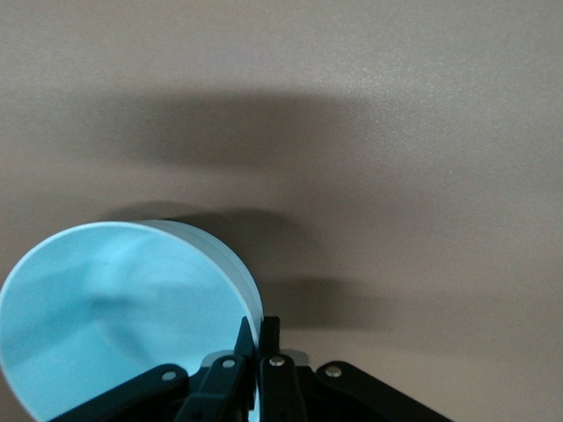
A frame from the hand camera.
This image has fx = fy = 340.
1. How far into the scene is point (x=161, y=59), counting from the camera?
15.0 cm
2. what is distance of point (x=523, y=284) to the camera
16.4 cm
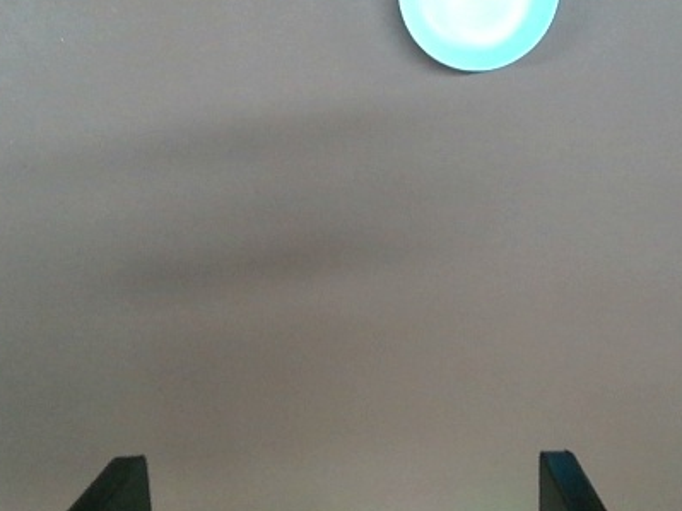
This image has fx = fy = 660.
3. How far into the scene is point (x=60, y=0), counting from the camera?
55.0 cm
4. what is distance of point (x=288, y=279) to the camera
61.4 cm
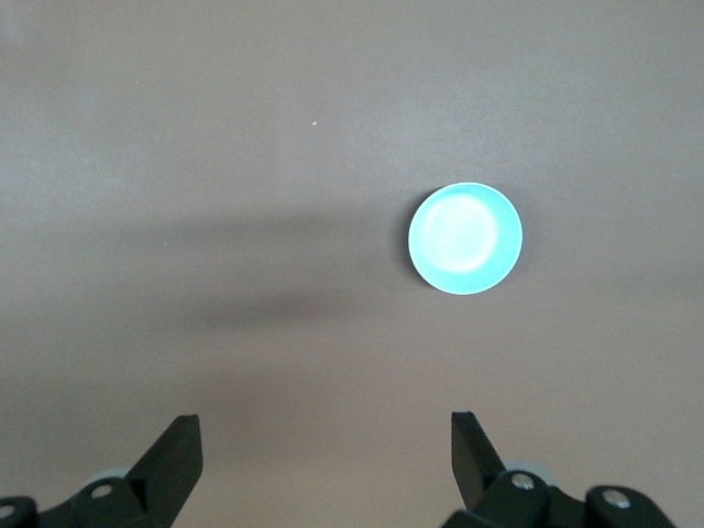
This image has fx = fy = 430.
5. How far into the scene is point (x=674, y=458), counting from the camera?
53.4 cm
6. what is distance of point (x=91, y=350) to the camera
53.4 cm
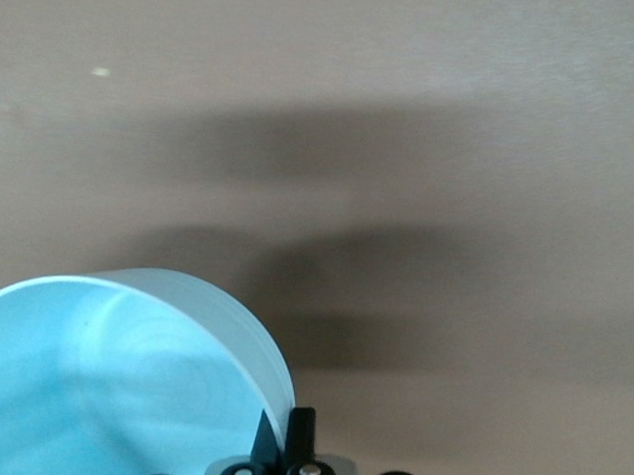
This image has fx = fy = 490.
7. How far into the scene is point (x=568, y=65), counting from the camera?
18.6 cm
8. what is distance of point (x=573, y=336) to the camera
20.7 cm
